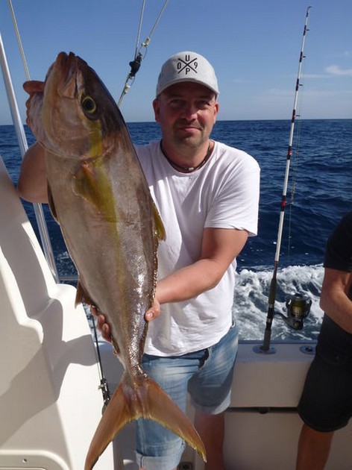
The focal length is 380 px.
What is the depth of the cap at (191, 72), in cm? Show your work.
Edges: (157, 79), (217, 79)
True span ≈ 16.4 cm
Span in the image = 217 - 157 = 60 px
Distance from the camera = focal length × true span / span in the image = 380 × 16.4 / 60 = 103.9 cm
